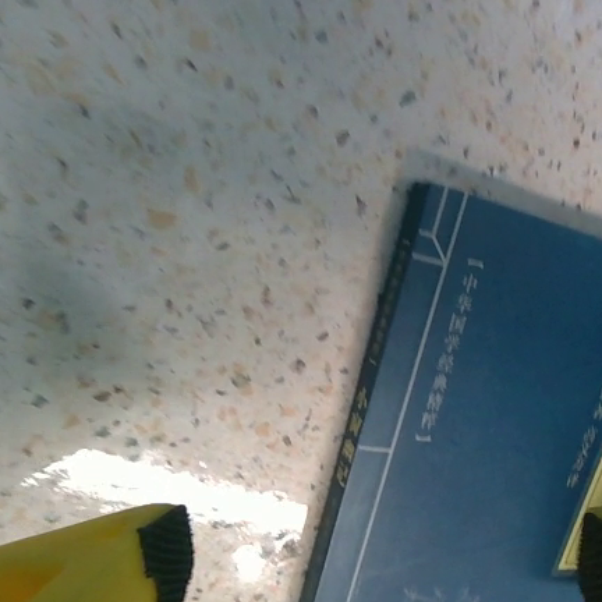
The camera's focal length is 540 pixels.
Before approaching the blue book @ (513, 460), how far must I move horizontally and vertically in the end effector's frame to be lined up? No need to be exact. 38 mm right and 30 mm down.
